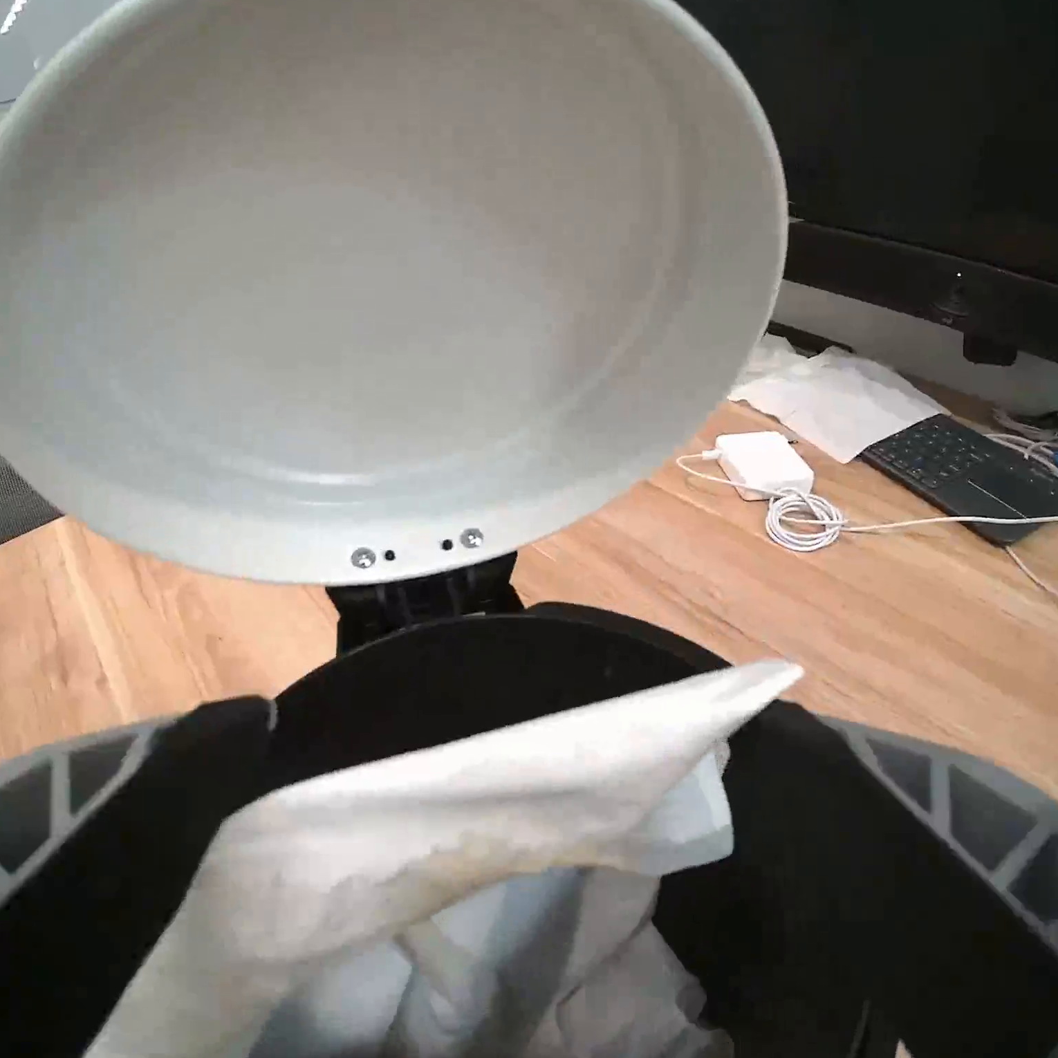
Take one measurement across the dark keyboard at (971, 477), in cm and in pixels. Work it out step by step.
True size ≈ 17.6 cm
Opposite edges: (892, 435), (1045, 516)
Size in pixels = √((1045 − 892)² + (516 − 435)²) = 173 px
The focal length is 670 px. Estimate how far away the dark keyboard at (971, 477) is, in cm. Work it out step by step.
Depth = focal length × true size / size in pixels = 670 × 17.6 / 173 = 68.2 cm
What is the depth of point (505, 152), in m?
0.139
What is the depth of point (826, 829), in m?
0.083
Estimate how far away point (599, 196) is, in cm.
15.2
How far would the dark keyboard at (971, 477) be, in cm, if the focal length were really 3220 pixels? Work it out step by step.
Depth = focal length × true size / size in pixels = 3220 × 17.6 / 173 = 327.6 cm
